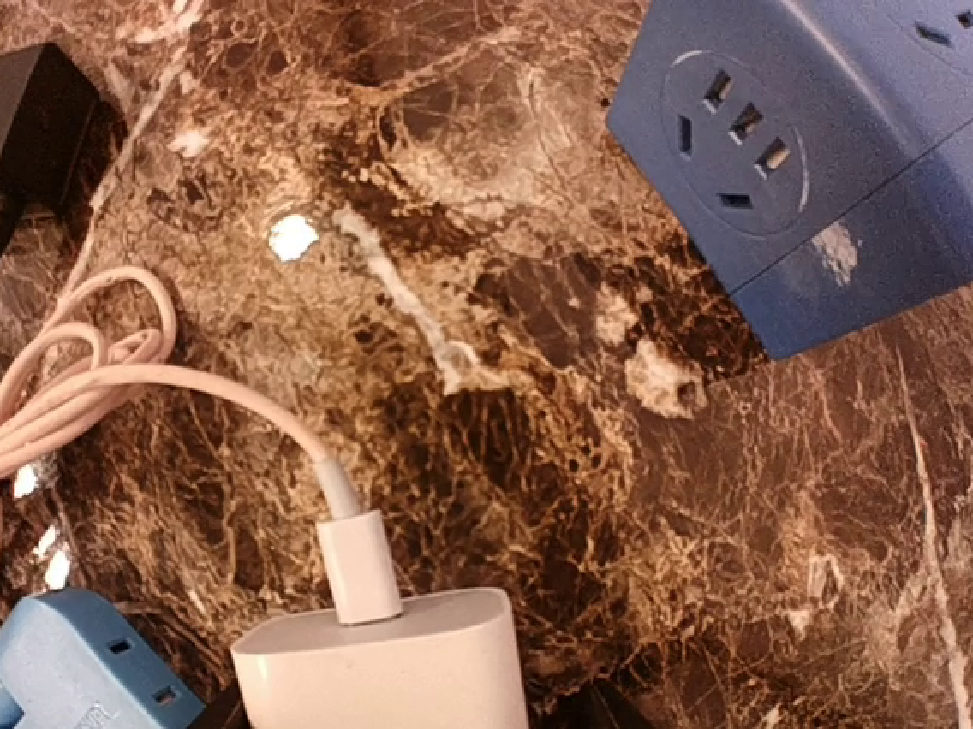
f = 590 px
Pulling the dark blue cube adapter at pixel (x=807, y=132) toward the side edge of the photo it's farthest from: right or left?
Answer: left
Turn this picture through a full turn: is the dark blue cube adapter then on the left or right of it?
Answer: right
